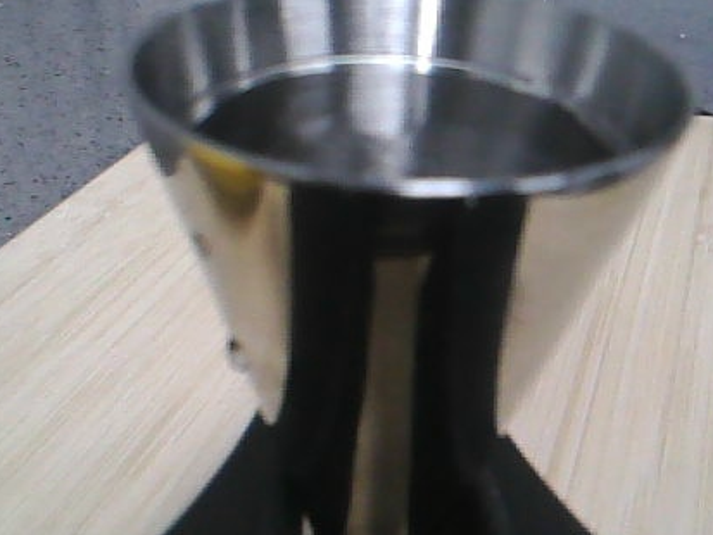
Camera-to-spot at pixel (563, 114) range (centimetres)? Roughly is fine. Answer: 10 cm.
Is the spot at pixel (460, 333) nearer the camera than the spot at pixel (359, 61), or is it the reverse? Answer: The spot at pixel (460, 333).
Farther one, the spot at pixel (185, 370) or the spot at pixel (328, 309)? Answer: The spot at pixel (185, 370).
Along the viewing direction, how far away is the spot at pixel (394, 25) (centimetres)? Roughly is fine. Answer: 10 cm.
From this vantage point, how far off is the spot at pixel (64, 444) (centimetres)? Roughly is fine. Answer: 18 cm.
Estimate the true distance between the spot at pixel (64, 444) and the spot at pixel (563, 114). I need it in centimetres. Roughly is fine. Answer: 13 cm.
how far is the spot at pixel (185, 370) from the spot at pixel (394, 25) in real life
I need it in centimetres. Roughly is fine. Answer: 12 cm.
